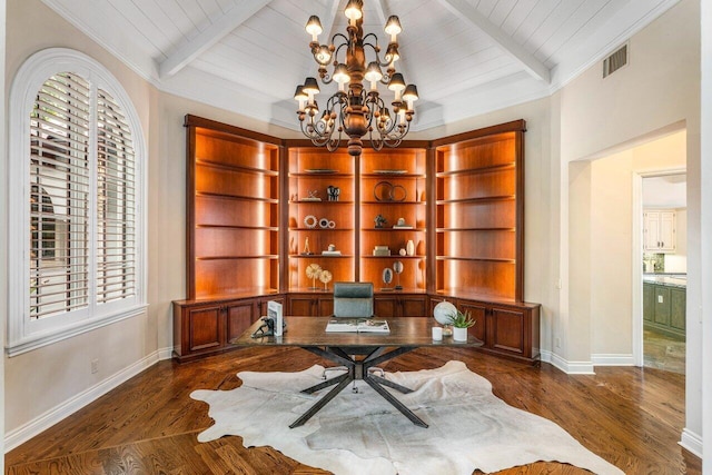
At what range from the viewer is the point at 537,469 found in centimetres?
237

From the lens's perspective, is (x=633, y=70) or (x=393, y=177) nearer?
(x=633, y=70)

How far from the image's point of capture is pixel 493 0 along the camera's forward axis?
3.58m

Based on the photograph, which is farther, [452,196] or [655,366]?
[452,196]

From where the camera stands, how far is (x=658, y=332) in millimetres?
5609

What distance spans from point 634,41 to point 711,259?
3.30m

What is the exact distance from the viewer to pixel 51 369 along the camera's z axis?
2.90 m

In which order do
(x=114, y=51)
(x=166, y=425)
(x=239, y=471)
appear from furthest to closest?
(x=114, y=51)
(x=166, y=425)
(x=239, y=471)

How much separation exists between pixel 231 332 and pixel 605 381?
4072 mm

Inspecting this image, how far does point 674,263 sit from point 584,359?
4.08 meters

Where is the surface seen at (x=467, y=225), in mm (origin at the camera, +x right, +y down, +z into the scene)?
(1529, -167, 5215)

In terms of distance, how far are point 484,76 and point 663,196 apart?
165 inches

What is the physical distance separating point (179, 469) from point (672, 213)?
8.22 meters

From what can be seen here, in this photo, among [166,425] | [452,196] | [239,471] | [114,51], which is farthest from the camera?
[452,196]

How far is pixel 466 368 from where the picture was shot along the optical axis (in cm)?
408

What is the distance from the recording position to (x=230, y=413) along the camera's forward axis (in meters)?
3.04

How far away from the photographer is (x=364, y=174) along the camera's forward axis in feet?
17.8

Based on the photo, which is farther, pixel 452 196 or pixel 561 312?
pixel 452 196

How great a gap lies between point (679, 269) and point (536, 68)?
4902mm

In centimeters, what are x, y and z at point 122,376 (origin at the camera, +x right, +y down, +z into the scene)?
(-225, 134, 368)

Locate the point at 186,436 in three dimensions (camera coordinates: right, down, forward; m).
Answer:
(-1.21, 1.42, 2.72)

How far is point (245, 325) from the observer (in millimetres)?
4727

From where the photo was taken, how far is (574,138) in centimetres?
398
